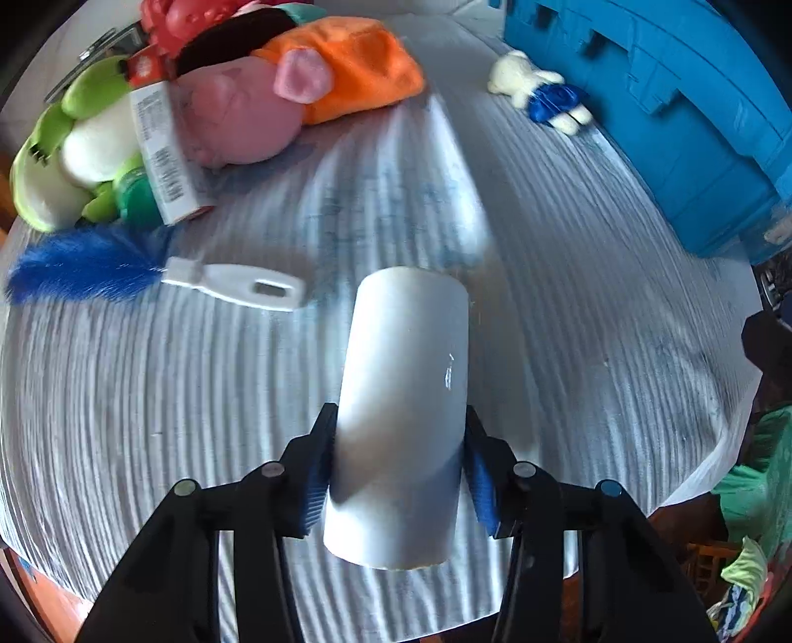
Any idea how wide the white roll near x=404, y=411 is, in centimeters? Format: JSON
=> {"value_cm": 4.1}
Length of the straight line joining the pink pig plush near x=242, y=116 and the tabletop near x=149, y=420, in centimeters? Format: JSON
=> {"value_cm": 19.0}
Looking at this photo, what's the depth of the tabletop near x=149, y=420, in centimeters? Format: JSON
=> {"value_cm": 12.3}
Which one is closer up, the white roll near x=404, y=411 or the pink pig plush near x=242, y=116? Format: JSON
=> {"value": "white roll"}
